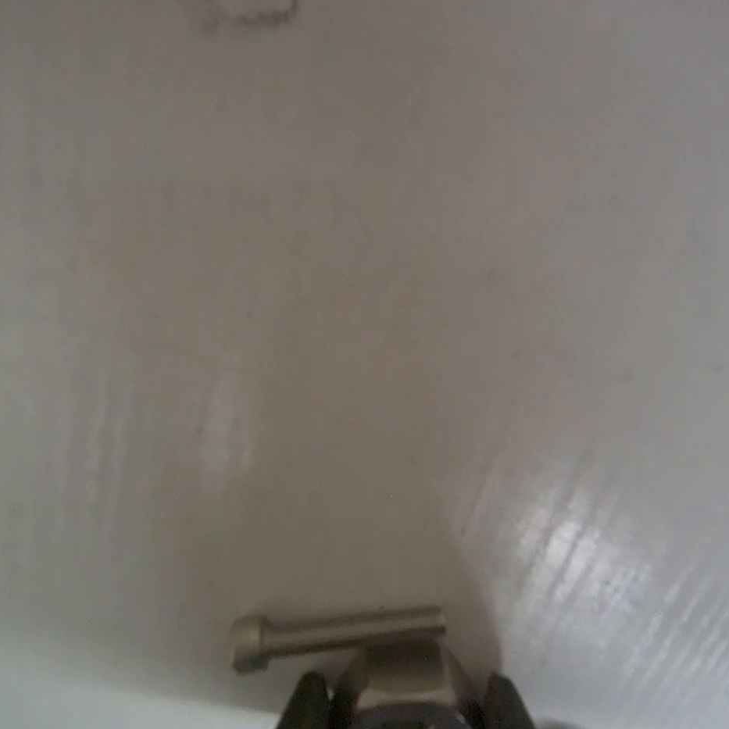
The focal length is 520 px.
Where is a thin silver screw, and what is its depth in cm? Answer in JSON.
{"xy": [262, 641], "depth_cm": 8.8}
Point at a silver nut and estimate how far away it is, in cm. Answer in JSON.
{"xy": [403, 696], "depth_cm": 8.4}
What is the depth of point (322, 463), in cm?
8.1
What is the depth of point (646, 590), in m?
0.091
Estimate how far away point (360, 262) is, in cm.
7.0
